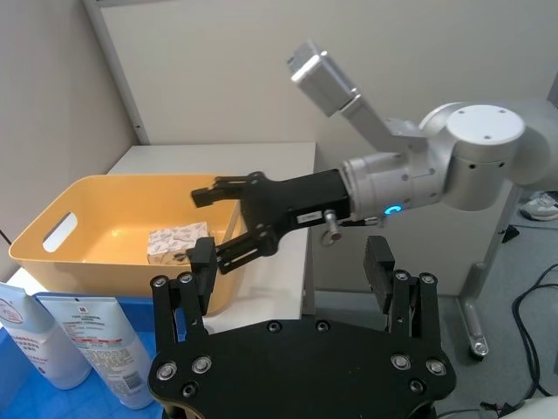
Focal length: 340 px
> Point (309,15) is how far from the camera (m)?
0.644 metres
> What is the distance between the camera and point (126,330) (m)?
0.302 metres
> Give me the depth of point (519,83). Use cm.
69.2 centimetres
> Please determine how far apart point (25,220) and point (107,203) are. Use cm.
13.5 centimetres
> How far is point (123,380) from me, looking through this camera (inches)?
13.0 inches
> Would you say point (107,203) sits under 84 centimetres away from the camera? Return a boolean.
true
